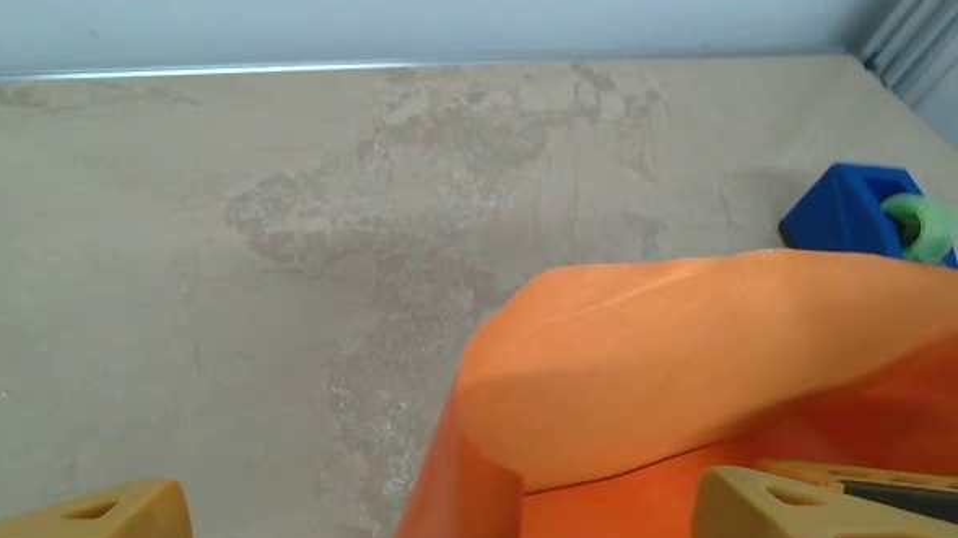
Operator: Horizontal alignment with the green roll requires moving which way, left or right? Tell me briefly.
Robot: Right.
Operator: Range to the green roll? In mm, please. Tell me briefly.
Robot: Approximately 389 mm.
